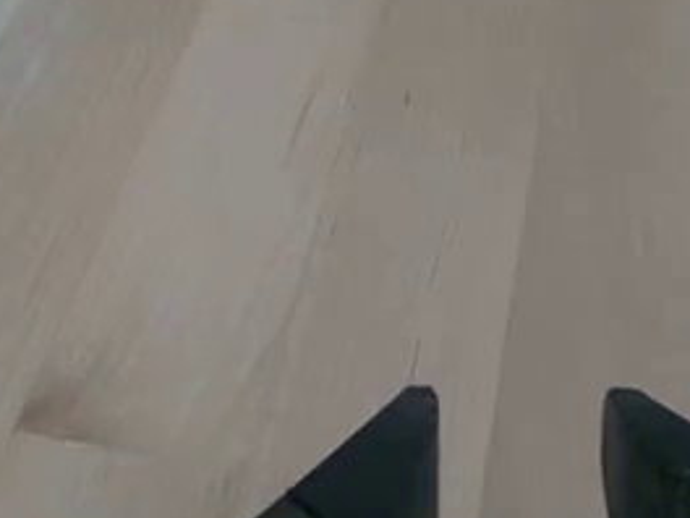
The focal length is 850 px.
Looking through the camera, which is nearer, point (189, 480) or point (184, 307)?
point (189, 480)

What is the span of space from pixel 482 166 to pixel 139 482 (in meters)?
0.11

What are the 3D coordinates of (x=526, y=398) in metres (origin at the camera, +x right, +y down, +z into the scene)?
(0.038, 0.029, 0.172)

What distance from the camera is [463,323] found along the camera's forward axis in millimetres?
183

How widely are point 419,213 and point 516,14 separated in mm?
73

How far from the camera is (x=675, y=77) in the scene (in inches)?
8.65

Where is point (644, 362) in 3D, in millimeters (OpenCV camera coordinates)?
(64, 22, 175)

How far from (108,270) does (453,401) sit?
0.267 feet

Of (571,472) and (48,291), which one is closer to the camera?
(571,472)

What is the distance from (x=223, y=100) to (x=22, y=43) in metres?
0.06

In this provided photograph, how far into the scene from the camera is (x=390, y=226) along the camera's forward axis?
197mm

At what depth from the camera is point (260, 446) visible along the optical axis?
0.558 ft

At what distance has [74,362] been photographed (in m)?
0.18

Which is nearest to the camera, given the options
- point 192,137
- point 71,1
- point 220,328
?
point 220,328

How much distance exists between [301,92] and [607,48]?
0.272ft

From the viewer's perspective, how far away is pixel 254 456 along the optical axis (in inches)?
6.64

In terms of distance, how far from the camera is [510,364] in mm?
176

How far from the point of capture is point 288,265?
7.58 inches

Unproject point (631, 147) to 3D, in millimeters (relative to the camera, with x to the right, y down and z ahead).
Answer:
(72, -28, 207)

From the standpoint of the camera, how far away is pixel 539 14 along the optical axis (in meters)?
0.23

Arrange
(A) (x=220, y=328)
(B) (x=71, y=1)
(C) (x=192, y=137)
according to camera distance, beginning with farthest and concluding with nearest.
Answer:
(B) (x=71, y=1) > (C) (x=192, y=137) > (A) (x=220, y=328)

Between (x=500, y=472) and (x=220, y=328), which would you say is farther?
(x=220, y=328)

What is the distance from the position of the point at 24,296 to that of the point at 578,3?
162 mm
